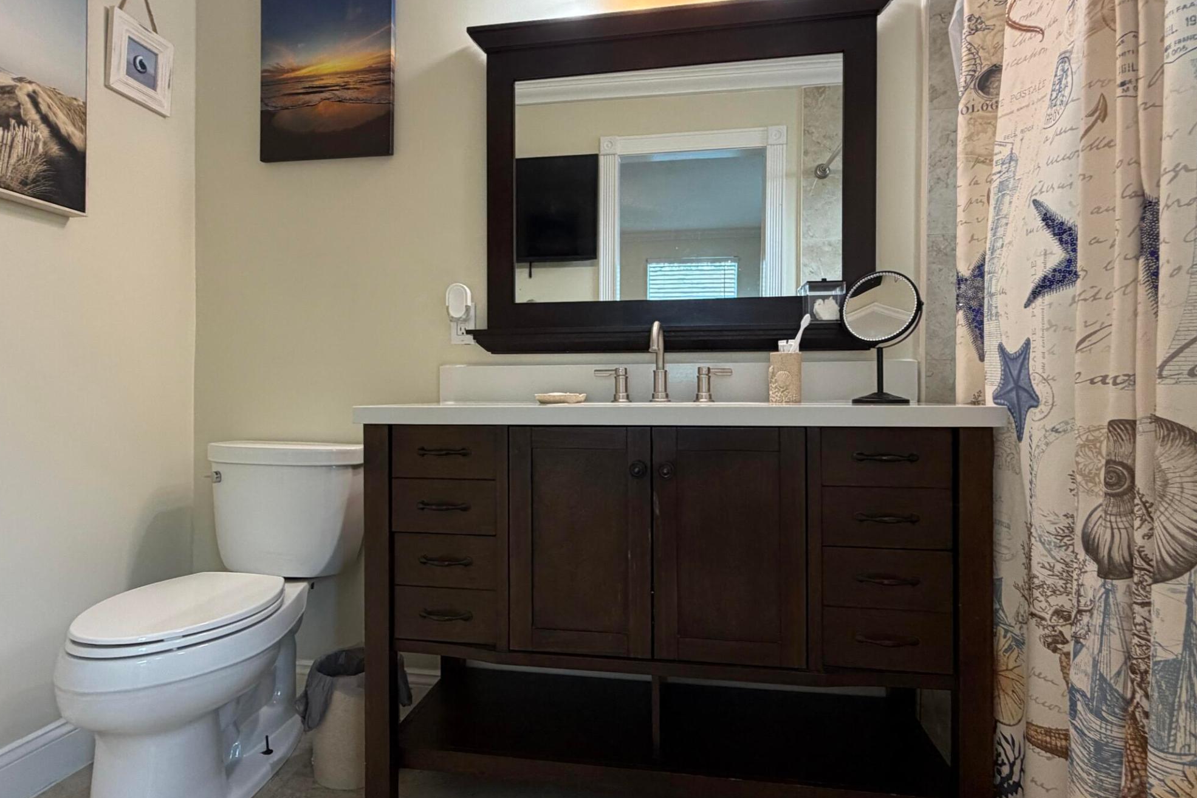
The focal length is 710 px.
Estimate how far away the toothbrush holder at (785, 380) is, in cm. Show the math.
Edges: (785, 352), (785, 403)
Real size ≈ 11.6 cm
Size in the image = 403 - 352 = 51 px
Distance = focal length × real size / size in the image = 710 × 11.6 / 51 = 161.5 cm
